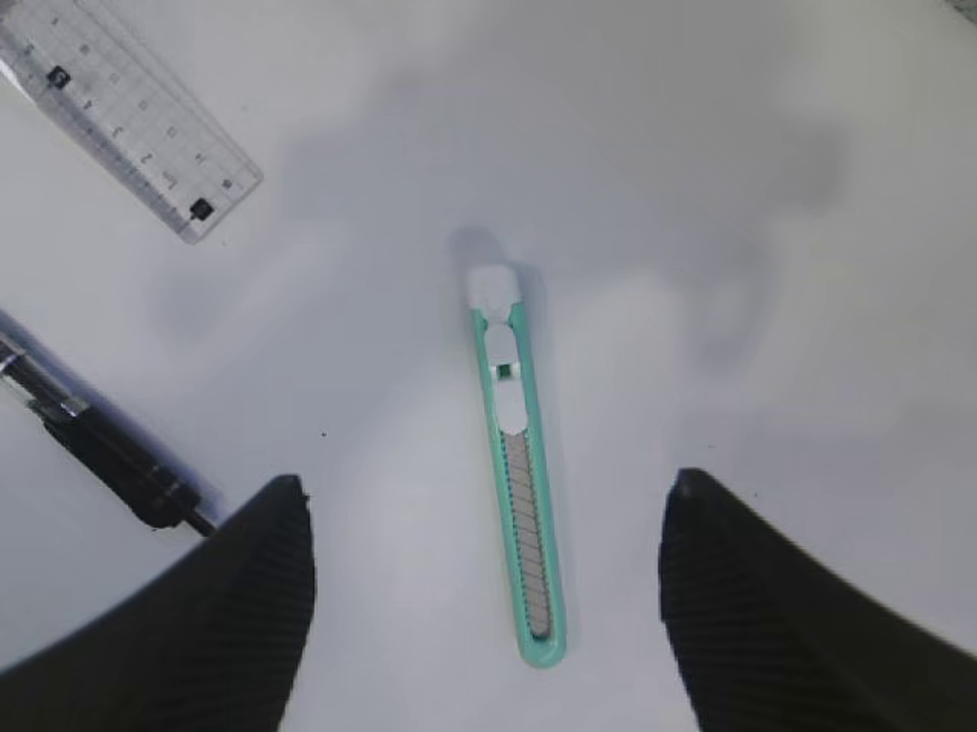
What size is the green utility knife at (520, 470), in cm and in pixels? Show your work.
Actual size: about 12.6 cm
Edges: (491, 267), (549, 665)
Size in the image = sqrt((549 - 491)^2 + (665 - 267)^2) = 402 px
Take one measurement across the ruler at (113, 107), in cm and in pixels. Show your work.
Actual size: about 3.2 cm
Edges: (78, 143), (158, 63)
Size in the image = sqrt((158 - 78)^2 + (143 - 63)^2) = 113 px
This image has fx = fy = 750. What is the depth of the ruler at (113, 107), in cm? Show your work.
Distance from the camera = focal length * actual size / size in the image = 750 * 3.2 / 113 = 21.2 cm
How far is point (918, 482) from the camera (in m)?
0.238
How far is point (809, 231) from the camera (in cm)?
22.6
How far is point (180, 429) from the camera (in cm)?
22.7
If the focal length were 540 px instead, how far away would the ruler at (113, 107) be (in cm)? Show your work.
Distance from the camera = focal length * actual size / size in the image = 540 * 3.2 / 113 = 15.3 cm
